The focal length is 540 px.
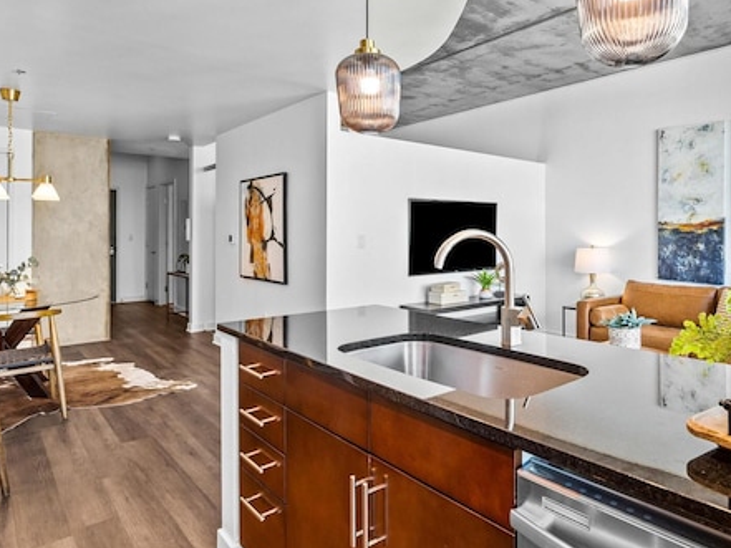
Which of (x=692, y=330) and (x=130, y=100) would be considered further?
(x=130, y=100)

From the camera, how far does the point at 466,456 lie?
3.51ft

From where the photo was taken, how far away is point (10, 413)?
4.16m

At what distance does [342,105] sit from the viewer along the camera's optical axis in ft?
6.49

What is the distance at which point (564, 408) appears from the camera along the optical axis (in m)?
1.05

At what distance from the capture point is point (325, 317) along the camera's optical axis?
2297mm

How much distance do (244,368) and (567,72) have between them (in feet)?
13.0

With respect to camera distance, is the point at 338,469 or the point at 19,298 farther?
the point at 19,298

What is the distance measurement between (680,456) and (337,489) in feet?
3.11

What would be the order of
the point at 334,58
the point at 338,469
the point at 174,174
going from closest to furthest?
the point at 338,469
the point at 334,58
the point at 174,174

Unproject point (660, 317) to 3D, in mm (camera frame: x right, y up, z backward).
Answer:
(2708, -395, -4677)

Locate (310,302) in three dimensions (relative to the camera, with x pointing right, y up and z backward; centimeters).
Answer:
(-43, -22, -457)

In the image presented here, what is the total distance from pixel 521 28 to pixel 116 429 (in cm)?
378

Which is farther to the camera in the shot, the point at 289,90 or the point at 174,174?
the point at 174,174

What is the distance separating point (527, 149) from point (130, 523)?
17.8 ft

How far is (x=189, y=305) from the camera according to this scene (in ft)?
24.2

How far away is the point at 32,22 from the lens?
3148 millimetres

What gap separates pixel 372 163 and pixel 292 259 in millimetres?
1098

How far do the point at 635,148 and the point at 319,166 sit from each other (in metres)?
3.21

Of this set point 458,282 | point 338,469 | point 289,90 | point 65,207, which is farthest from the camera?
point 65,207

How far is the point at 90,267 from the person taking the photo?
22.1 ft

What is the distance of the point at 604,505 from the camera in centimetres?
81

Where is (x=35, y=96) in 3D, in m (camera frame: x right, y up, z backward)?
(-2.71, 1.49, -4.76)
